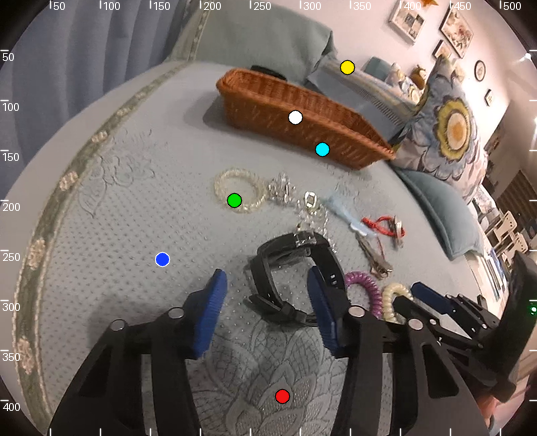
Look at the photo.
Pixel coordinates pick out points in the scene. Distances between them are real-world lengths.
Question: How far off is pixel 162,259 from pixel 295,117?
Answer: 8.4 inches

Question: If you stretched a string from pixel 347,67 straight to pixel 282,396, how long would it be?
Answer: 44.6 inches

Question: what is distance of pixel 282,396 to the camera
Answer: 3.7 inches

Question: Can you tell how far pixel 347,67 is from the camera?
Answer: 28.8 inches

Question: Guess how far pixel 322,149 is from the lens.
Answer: 11.3 inches

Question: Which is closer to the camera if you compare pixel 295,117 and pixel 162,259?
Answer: pixel 162,259

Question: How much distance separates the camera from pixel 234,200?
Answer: 7.1 inches

